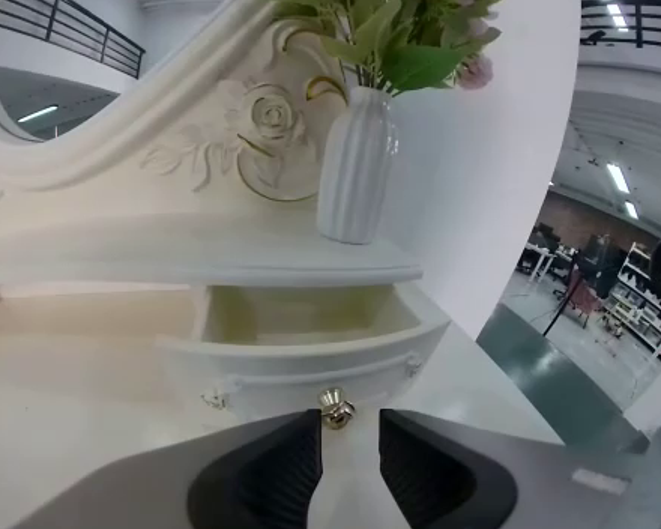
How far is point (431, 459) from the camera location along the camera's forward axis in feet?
0.158

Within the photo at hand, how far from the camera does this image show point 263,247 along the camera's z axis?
0.559 feet

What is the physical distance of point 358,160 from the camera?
6.73 inches

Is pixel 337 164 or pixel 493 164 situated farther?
pixel 493 164

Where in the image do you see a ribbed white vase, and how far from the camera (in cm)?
(355, 167), 17.3 cm

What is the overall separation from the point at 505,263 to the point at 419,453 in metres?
0.619

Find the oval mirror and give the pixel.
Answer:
(60, 45)

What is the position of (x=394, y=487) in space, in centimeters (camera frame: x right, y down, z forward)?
(2.4, 8.7, 6.1)

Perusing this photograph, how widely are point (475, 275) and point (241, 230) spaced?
50.5cm

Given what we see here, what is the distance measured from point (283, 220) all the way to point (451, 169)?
0.287 meters

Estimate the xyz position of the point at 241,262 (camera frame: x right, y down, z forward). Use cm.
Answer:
(-5.8, -0.2, 14.4)

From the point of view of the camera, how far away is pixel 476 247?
43.6cm

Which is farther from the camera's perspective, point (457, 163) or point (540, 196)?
point (540, 196)

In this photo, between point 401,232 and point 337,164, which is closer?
point 337,164

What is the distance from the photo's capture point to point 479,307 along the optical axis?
547mm

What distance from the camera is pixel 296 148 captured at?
0.220 metres

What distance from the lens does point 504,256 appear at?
19.08 inches

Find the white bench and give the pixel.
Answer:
(27, 391)

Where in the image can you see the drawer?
(313,362)

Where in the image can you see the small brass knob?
[335, 408]

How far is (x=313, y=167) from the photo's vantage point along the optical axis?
23.6 centimetres

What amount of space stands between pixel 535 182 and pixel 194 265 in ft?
2.145
